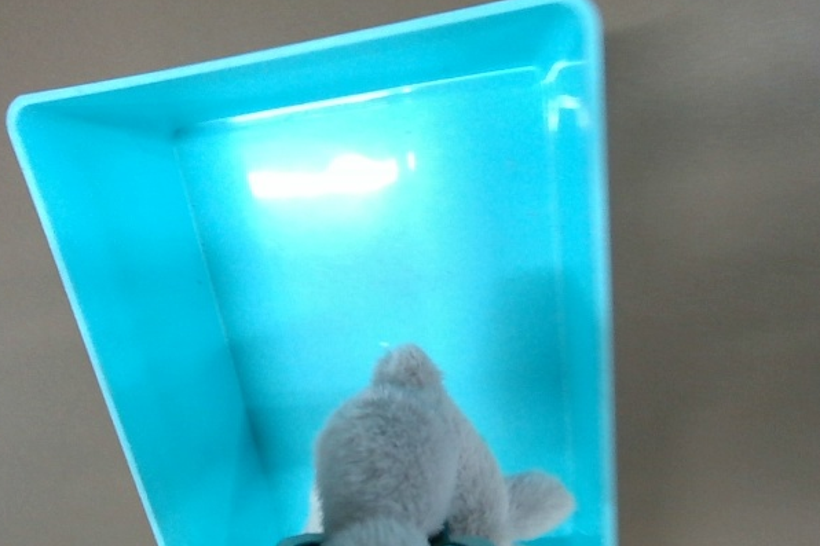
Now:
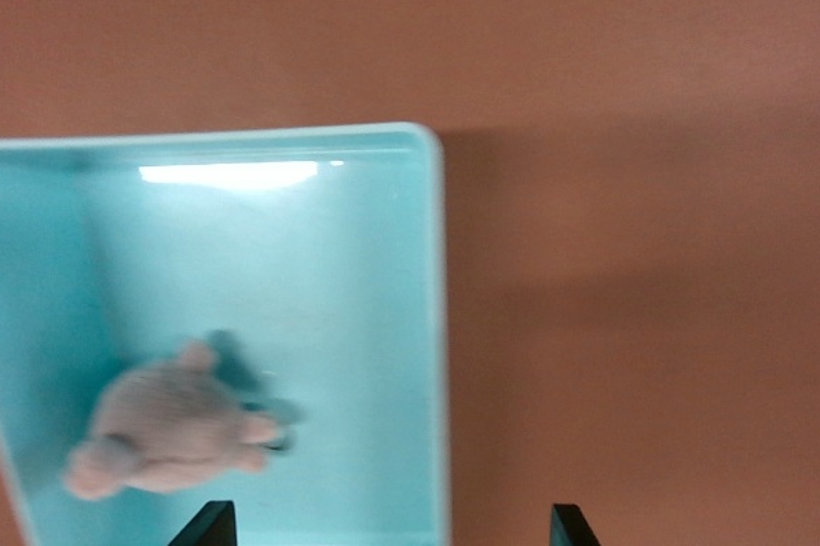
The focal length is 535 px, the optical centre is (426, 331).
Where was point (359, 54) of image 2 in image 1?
out of view
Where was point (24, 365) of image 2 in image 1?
[133, 344]
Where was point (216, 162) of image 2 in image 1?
[313, 110]
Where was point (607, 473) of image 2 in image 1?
[792, 446]
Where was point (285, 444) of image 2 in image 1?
hidden
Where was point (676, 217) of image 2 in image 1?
out of view
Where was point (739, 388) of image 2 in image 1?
out of view
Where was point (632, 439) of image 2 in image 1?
out of view
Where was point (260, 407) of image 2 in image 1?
hidden
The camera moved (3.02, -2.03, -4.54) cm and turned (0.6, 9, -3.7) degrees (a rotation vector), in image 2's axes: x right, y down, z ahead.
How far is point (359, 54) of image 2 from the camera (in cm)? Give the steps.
Same point in image 1: out of view, so can't triangulate
Depth: about 30.8 cm
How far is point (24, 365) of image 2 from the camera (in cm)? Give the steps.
Same point in image 1: (133, 344)
Lens distortion: small
With the camera's turn undone = (133, 344) rotated by (-0.6, -9, 3.7) degrees = (12, 327)
Shift in y = 327 - 365 = -38 px
Pixels from centre = 327 - 331 = -4 px
Depth = (focal length * move down - pixels from centre * move ahead) / shift = (535 * (-2.03) - (-4) * (-4.54)) / (-38) = (-1086.05 - 18.16) / (-38) = -1104.21 / (-38) = 29.1 cm
